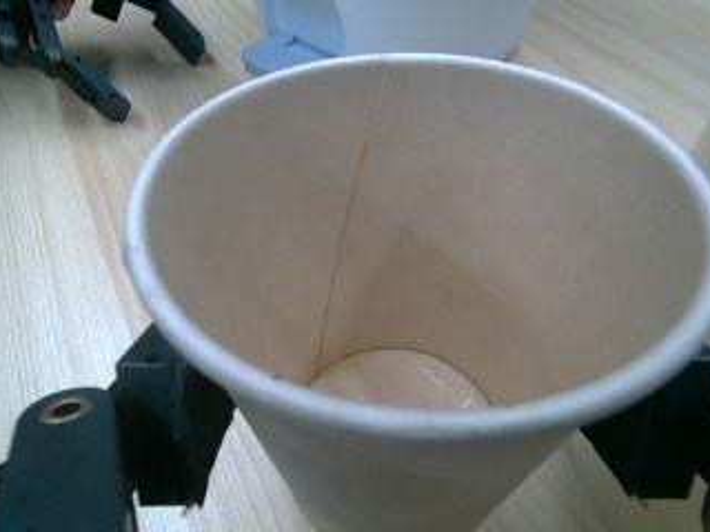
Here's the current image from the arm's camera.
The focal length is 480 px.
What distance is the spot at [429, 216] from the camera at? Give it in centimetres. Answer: 11.6
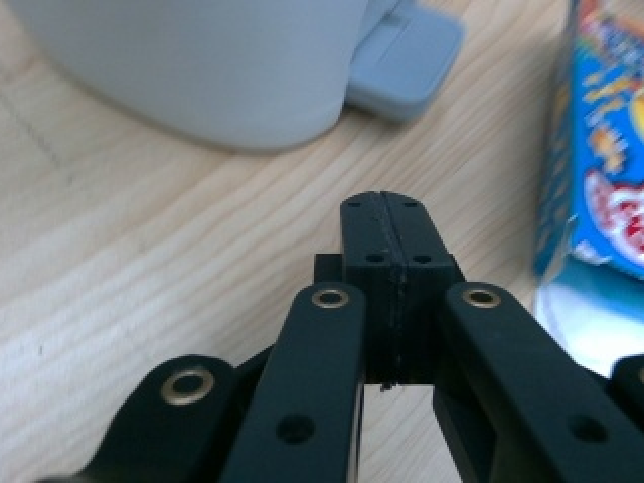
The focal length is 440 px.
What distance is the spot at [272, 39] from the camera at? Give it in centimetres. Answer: 14.9
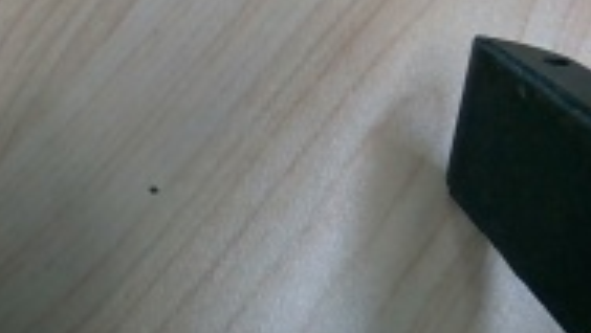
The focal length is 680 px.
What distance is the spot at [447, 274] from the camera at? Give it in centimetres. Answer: 10.8
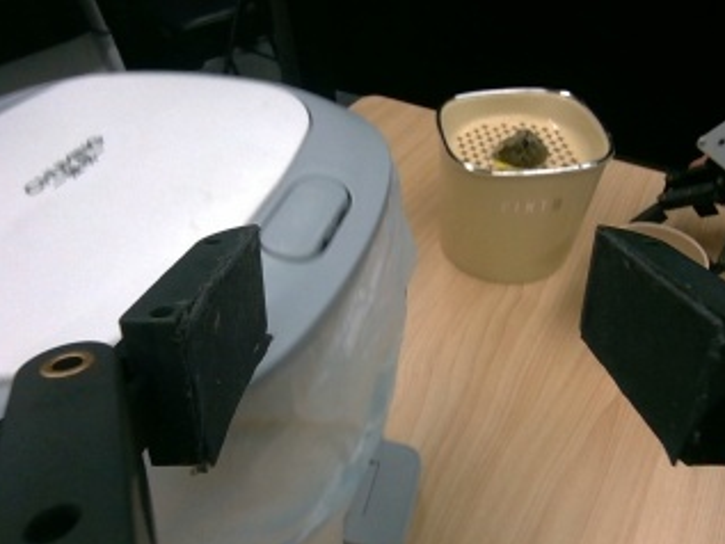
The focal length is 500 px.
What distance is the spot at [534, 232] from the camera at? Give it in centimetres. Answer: 41.5
